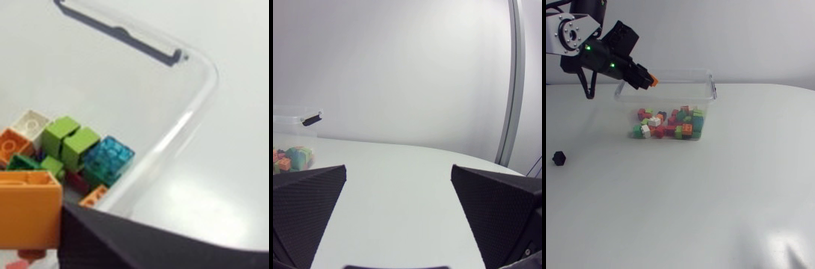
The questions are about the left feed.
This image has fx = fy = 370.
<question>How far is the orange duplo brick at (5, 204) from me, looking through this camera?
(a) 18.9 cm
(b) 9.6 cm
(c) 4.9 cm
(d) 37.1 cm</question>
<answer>(b) 9.6 cm</answer>
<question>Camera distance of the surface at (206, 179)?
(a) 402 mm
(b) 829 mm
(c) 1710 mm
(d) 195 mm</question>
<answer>(a) 402 mm</answer>
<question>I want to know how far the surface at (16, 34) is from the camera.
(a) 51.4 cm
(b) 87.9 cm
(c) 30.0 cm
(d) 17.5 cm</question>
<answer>(c) 30.0 cm</answer>
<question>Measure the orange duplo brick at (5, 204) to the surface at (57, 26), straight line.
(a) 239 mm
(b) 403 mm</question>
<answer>(a) 239 mm</answer>
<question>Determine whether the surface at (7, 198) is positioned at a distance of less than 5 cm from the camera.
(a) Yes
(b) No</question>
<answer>(b) No</answer>
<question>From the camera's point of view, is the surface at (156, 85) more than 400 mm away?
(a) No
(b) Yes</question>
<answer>(a) No</answer>
